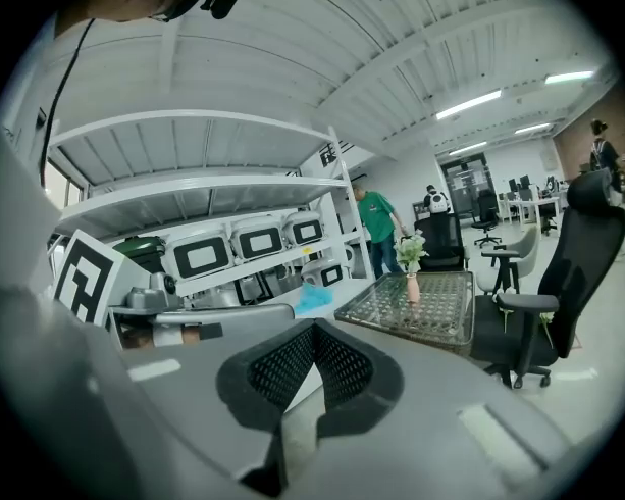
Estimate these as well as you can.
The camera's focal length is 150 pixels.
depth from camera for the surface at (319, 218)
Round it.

1.21 meters or so.

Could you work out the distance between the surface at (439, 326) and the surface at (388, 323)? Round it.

Somewhere around 0.21 meters.

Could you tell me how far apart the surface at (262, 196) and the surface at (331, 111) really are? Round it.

The distance is about 2.13 meters.

